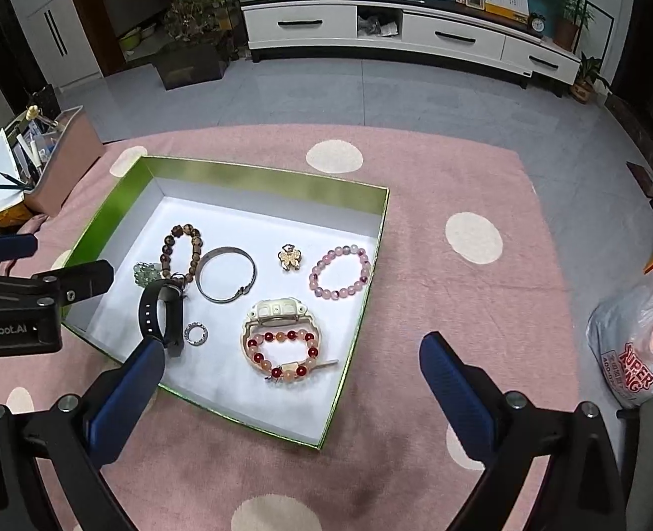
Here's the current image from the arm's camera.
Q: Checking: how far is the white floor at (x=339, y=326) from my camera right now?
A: 26.7 cm.
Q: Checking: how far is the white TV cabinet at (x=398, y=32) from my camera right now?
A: 127.7 cm.
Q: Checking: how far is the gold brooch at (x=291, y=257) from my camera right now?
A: 28.8 cm.
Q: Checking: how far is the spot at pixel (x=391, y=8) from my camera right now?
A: 117.5 cm.
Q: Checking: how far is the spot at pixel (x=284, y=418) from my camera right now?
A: 22.7 cm.
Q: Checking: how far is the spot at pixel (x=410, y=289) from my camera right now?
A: 28.5 cm.
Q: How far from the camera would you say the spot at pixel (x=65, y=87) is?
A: 170.0 cm.
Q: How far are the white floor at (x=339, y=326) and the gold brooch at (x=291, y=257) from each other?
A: 7.8 cm.
